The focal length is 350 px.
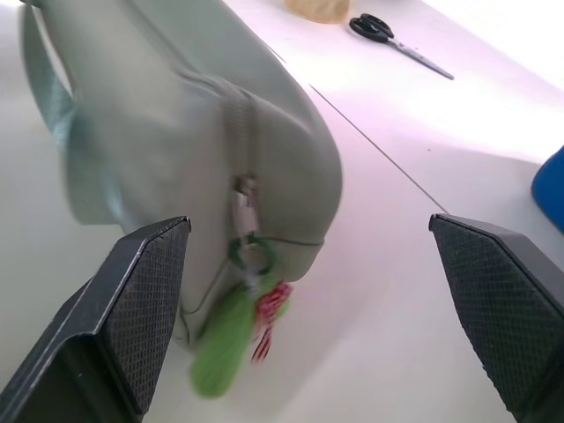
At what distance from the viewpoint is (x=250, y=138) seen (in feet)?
0.380

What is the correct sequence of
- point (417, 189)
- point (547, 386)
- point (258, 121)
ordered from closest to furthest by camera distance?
point (547, 386), point (258, 121), point (417, 189)

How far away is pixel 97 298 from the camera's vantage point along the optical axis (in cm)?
6.2

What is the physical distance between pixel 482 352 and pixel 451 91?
1.535 ft

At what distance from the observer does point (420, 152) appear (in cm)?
36.9

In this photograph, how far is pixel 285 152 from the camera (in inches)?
4.68

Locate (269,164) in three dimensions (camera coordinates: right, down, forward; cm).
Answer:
(-0.2, -1.6, 12.0)

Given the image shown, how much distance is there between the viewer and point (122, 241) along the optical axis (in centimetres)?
7.8

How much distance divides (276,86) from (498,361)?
0.107 m

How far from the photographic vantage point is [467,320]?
8.3cm

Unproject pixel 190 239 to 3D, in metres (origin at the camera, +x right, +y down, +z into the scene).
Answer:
(-0.028, 0.009, 0.112)

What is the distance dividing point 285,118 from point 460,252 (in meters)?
0.067

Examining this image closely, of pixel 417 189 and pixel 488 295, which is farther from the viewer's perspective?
pixel 417 189

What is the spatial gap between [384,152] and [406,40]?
0.900 feet

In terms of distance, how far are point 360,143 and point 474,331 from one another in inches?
11.73

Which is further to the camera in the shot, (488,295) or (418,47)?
(418,47)

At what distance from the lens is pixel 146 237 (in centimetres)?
7.8

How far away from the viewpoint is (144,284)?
0.233 ft

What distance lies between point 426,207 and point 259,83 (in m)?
0.246

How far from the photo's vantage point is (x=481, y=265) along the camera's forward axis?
0.078 meters

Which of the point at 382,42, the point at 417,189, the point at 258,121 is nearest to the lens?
the point at 258,121

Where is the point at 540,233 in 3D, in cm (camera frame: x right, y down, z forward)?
(25.5, 2.2, 32.9)

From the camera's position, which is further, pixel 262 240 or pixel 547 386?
pixel 262 240
